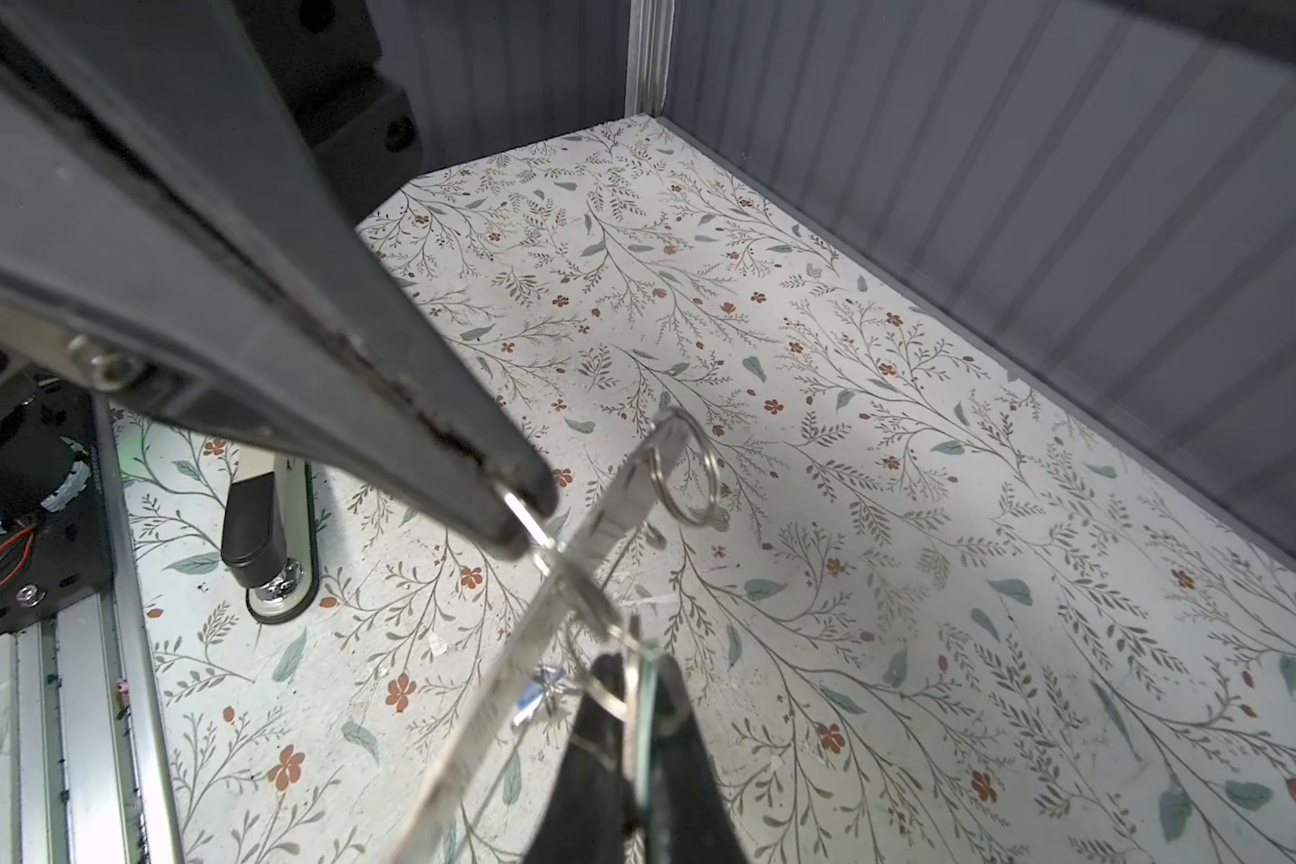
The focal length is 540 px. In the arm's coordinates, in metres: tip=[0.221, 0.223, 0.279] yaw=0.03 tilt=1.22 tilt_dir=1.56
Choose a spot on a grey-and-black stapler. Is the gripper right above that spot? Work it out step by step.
Grey-and-black stapler: at (270, 525)
Spot straight below the gripper: (586, 846)
Offset right in the picture ≈ -0.201 m
Offset up in the picture ≈ 0.140 m
Picture right, in the arm's axes = (cos(yaw), sin(yaw)) = (cos(0.03), sin(0.03)) = (1.000, 0.030)
Picture up, in the arm's axes = (-sin(yaw), cos(yaw)) = (-0.030, 1.000)
Move = offset right × picture right + offset up × picture up = -0.201 × (1.000, 0.030) + 0.140 × (-0.030, 1.000) = (-0.205, 0.134) m
New position = tip + move = (0.221, 0.223) + (-0.205, 0.134) = (0.016, 0.357) m
Distance to move = √((-0.205)² + 0.134²) = 0.245 m
Lined up (within 0.02 m)? 0.245 ≥ 0.02, so no
